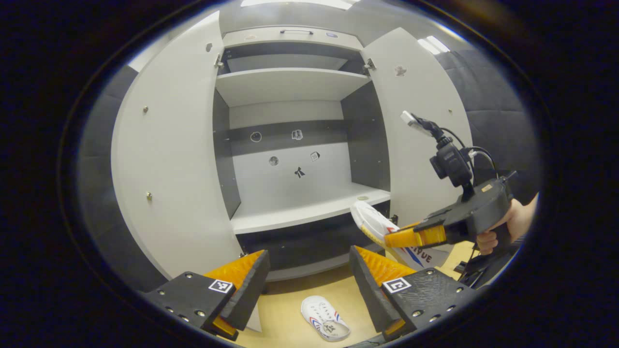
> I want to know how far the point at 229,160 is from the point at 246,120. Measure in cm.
It's about 20.1 centimetres.
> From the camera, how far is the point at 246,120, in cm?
It's about 54.5 centimetres away.
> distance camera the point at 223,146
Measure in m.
It's roughly 0.435 metres from the lens.
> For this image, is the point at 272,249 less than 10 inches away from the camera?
nope
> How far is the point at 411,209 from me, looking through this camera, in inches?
I'd say 15.0 inches.
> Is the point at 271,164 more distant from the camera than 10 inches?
yep
